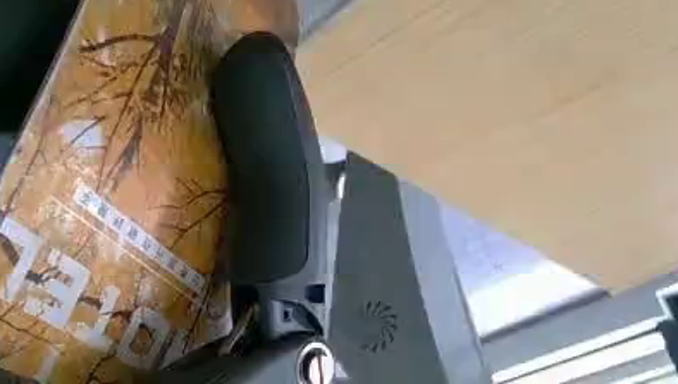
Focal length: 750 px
depth to the spot at (400, 281): 1.31 meters
the spot at (389, 364) depth beyond the spot at (675, 112): 0.91 meters
the spot at (382, 281) distance from viewpoint: 1.32 meters
the spot at (675, 112) → the spot at (400, 281) length: 0.97 meters
range the spot at (389, 364) to the spot at (382, 281): 0.15 meters
